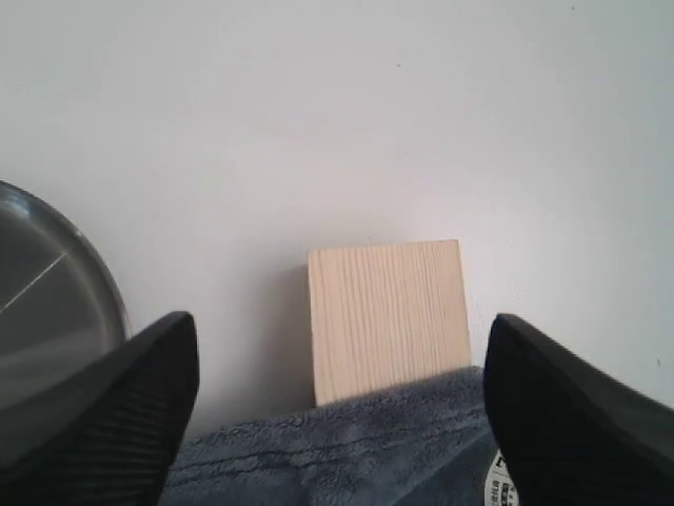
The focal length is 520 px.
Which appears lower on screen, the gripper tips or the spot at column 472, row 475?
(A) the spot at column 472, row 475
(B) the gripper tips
A

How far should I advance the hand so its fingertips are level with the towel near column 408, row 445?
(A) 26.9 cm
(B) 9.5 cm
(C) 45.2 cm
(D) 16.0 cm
B

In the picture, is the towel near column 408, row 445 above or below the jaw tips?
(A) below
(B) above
A

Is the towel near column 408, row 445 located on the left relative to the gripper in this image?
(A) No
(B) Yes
A

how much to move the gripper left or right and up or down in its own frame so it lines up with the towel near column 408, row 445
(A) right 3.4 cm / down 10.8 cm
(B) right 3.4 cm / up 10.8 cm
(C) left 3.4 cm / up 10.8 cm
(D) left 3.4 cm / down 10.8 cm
A

